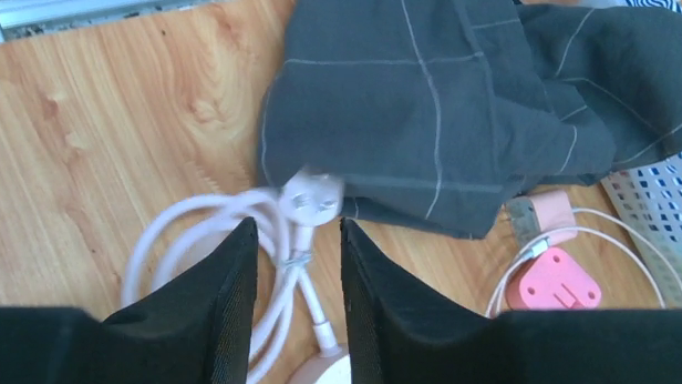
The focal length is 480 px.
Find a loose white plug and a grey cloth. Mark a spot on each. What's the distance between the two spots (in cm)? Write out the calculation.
Loose white plug: pixel (312, 197), depth ≈ 26.7 cm
Grey cloth: pixel (444, 89), depth ≈ 28.0 cm
Offset in the image plane ≈ 10.0 cm
Depth offset = 28.0 − 26.7 = 1.3 cm
Distance = √(offset in the image plane² + depth offset²) = √(10.0² + 1.3²) = 10.1 cm
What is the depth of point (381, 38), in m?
0.30
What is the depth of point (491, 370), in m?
0.03
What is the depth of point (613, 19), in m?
0.32
